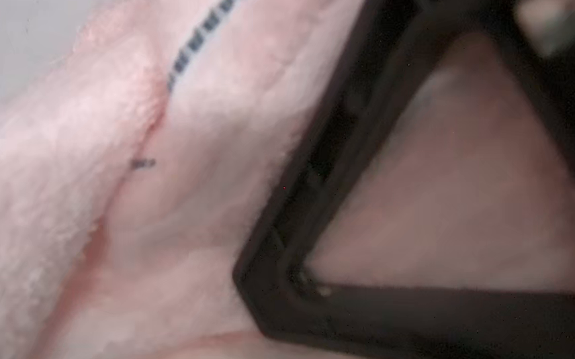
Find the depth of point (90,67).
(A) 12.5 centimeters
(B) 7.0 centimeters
B
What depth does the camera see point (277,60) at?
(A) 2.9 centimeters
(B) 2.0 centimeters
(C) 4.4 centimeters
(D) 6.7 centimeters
D
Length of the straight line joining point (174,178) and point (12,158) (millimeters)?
23 millimeters
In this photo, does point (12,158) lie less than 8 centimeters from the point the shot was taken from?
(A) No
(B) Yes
B
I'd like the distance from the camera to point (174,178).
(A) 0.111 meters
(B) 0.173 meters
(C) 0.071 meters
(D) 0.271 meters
C
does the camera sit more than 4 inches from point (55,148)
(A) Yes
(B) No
B
